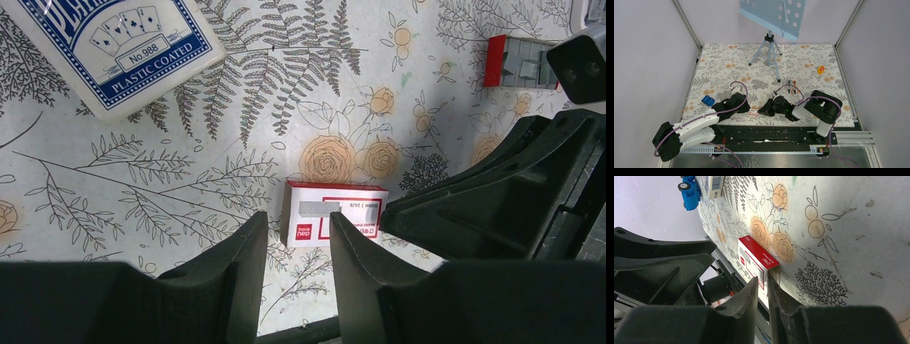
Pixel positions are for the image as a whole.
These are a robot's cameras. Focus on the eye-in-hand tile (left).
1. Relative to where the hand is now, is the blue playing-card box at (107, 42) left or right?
Looks like left.
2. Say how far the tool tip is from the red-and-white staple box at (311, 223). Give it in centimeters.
It measures 4 centimeters.
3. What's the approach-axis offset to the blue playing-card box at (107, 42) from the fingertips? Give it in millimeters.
45 millimeters or so.
